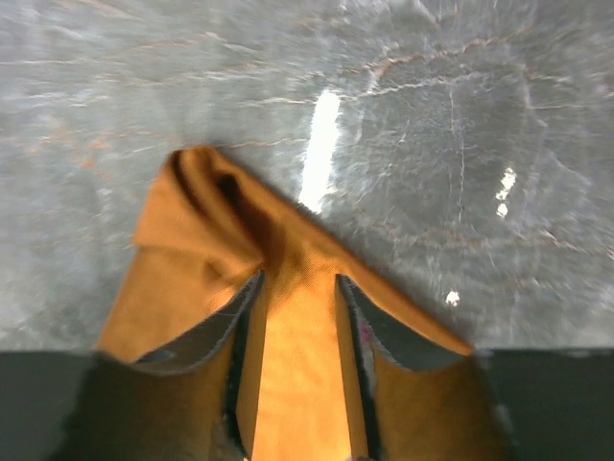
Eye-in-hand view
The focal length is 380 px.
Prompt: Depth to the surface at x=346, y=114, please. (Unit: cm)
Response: 15.3 cm

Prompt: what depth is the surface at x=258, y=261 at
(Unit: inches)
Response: 6.9 in

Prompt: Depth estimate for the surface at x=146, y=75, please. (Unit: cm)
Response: 18.5 cm

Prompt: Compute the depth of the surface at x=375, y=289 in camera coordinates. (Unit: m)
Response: 0.170 m

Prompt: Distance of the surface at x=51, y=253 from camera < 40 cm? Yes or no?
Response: yes

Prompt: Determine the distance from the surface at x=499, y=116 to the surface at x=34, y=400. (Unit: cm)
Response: 14.8 cm

